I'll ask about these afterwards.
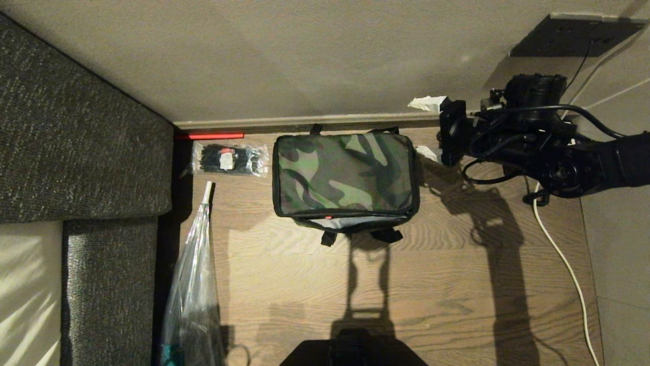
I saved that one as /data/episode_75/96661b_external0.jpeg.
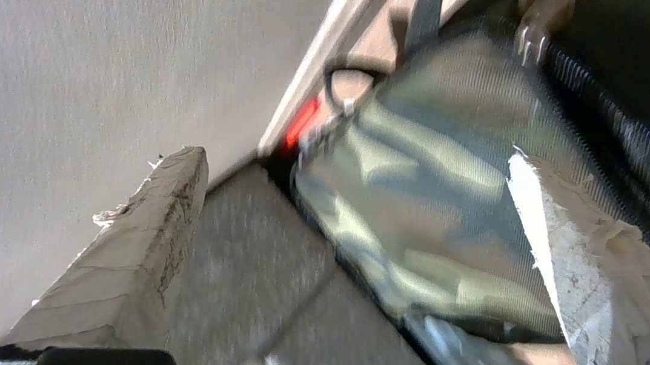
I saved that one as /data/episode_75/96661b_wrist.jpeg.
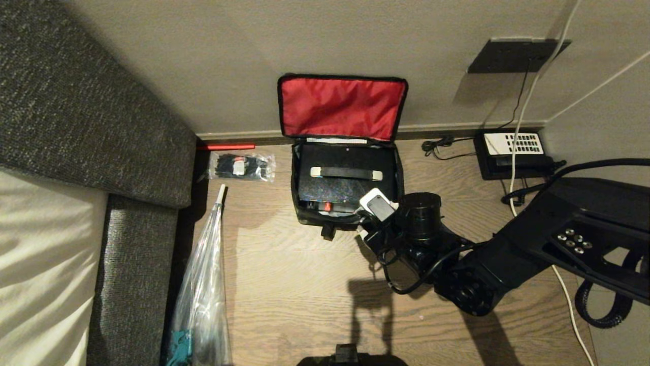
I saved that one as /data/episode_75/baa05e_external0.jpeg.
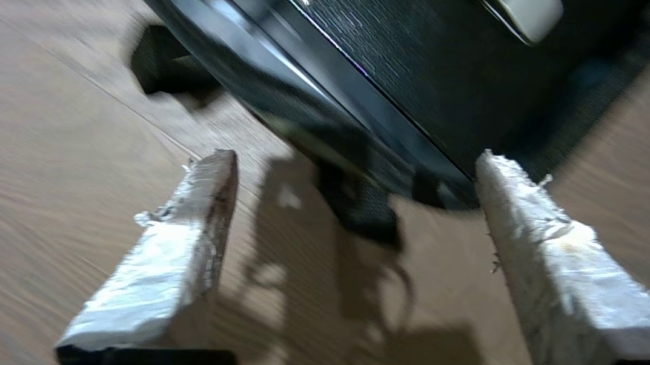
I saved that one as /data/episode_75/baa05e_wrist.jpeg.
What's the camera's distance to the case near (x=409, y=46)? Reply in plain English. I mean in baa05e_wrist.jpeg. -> 0.199 m from the camera.
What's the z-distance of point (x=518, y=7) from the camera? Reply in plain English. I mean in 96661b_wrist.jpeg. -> I'd say 0.155 m.
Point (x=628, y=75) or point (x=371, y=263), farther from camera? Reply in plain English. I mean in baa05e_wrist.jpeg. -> Point (x=371, y=263) is further away.
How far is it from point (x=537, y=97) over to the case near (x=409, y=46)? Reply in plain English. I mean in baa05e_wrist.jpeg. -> That's roughly 0.076 m.
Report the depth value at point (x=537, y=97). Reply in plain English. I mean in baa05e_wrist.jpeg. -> Roughly 0.210 m from the viewpoint.
